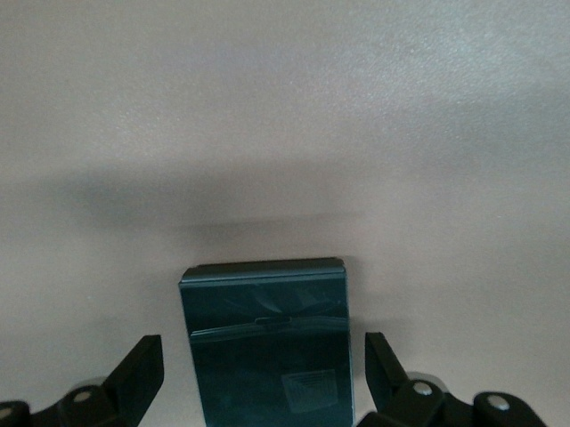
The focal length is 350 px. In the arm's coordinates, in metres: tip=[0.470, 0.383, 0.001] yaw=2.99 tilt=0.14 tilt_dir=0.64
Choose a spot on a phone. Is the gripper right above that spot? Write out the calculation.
Phone: pixel (267, 347)
Going straight down, the gripper lands at: (264, 340)
Gap right in the picture ≈ 0.004 m
Gap up in the picture ≈ 0.008 m (as if seen from straight overhead; perspective puts the point's pixel below the landing spot)
Picture right, in the arm's axes = (cos(yaw), sin(yaw)) = (cos(2.99), sin(2.99)) = (-0.989, 0.151)
Picture up, in the arm's axes = (-sin(yaw), cos(yaw)) = (-0.151, -0.989)
Move = gap right · picture right + gap up · picture up = 0.004 · (-0.989, 0.151) + 0.008 · (-0.151, -0.989) = (-0.005, -0.007) m
Target = tip + move = (0.470, 0.383) + (-0.005, -0.007) = (0.465, 0.376) m
Length of the move = √((-0.005)² + (-0.007)²) = 0.009 m
Lined up (within 0.02 m)? 0.009 < 0.02, so yes
